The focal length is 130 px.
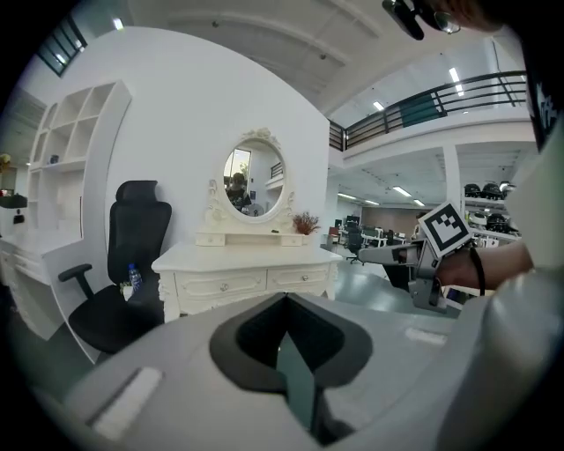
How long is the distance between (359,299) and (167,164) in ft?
8.457

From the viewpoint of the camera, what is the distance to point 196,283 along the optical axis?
1.455 ft

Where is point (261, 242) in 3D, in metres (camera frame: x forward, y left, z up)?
(0.910, 0.154, -0.114)

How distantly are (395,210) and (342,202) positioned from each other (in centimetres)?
222.3

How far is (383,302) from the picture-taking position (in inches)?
58.74

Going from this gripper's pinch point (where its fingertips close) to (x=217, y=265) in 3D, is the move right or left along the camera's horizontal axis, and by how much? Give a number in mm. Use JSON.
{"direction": "left", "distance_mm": 276}

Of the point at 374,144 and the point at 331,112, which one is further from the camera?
the point at 331,112

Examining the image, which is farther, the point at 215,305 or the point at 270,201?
the point at 270,201

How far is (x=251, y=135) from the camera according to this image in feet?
2.704

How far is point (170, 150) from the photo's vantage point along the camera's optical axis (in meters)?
0.694

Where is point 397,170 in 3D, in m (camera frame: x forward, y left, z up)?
(2.612, -2.892, 1.416)

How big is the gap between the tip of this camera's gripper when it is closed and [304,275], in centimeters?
60.8

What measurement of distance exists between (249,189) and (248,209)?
143mm

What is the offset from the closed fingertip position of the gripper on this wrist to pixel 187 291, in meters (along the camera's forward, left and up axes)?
(0.323, 0.392, -0.206)

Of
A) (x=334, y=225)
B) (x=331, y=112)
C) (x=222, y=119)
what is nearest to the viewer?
(x=222, y=119)

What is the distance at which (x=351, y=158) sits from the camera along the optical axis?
2743 millimetres

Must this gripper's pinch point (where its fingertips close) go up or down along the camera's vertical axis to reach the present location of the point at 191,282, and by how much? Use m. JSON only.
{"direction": "down", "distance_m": 0.166}

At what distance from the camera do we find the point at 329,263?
0.740 m

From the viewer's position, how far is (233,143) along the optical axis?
0.792 meters

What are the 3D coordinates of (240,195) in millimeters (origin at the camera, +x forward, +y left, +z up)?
(900, 305, 220)

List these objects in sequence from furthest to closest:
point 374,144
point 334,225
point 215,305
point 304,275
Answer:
point 334,225
point 374,144
point 304,275
point 215,305

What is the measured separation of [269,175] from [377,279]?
2.849 m

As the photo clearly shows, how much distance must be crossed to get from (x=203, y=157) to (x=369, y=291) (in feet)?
8.943

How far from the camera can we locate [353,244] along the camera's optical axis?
382.7 cm

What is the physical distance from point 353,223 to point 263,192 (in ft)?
13.963

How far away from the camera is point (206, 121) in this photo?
74.8cm

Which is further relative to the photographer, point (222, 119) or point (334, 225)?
point (334, 225)
